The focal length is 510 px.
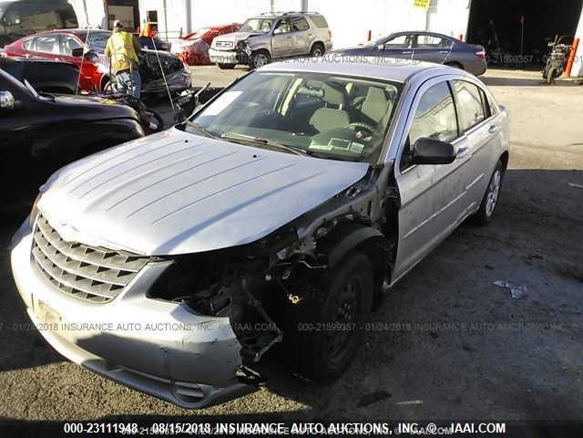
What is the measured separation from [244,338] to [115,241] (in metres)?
0.75

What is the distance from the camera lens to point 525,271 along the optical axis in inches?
172

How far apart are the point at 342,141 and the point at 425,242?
3.39ft

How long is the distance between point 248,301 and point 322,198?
0.71 metres

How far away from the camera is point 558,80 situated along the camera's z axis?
53.9ft

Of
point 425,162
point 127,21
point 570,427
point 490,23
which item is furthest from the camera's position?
point 127,21

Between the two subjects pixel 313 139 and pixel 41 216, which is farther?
pixel 313 139

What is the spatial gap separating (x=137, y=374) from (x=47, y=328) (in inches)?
22.8

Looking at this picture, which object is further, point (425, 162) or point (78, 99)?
point (78, 99)

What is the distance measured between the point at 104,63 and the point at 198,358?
980 centimetres

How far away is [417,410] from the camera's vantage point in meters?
2.77

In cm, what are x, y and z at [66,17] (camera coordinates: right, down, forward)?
(-773, -689, 1736)

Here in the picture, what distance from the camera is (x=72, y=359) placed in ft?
8.16

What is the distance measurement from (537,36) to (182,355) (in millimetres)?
27441

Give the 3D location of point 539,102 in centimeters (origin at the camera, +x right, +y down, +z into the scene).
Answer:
(622, -291, 1268)

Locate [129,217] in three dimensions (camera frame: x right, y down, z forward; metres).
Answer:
(-0.78, -0.01, 2.44)

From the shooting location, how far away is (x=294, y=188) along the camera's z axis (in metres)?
2.76

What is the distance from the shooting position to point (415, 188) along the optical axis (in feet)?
11.1

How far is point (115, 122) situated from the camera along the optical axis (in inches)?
198

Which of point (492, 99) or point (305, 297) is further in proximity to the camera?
point (492, 99)

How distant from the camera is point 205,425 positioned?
2.63 meters

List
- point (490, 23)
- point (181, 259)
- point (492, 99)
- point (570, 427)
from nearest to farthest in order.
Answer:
point (181, 259) < point (570, 427) < point (492, 99) < point (490, 23)

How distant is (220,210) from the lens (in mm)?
2508
